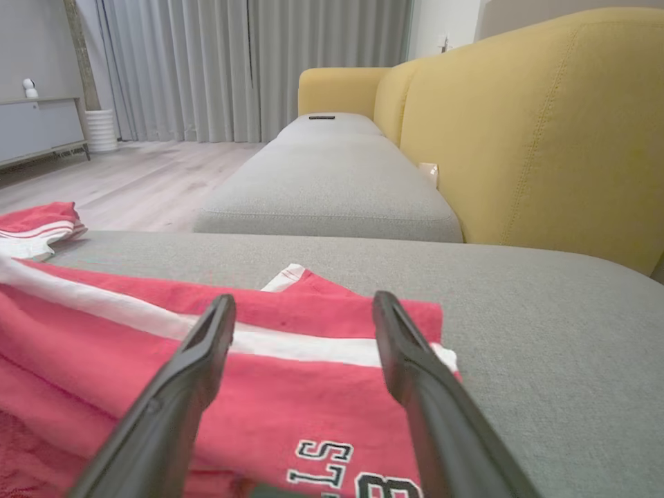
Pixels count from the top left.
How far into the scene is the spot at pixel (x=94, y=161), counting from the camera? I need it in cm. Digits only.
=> 275.3
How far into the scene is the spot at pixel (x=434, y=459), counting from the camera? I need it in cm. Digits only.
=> 6.2
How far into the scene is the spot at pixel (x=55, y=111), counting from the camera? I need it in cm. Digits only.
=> 237.3
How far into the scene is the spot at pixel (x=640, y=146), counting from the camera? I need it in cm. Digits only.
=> 54.0
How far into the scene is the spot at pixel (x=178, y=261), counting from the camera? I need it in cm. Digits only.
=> 36.4
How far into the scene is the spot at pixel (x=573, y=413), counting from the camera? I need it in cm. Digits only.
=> 21.8
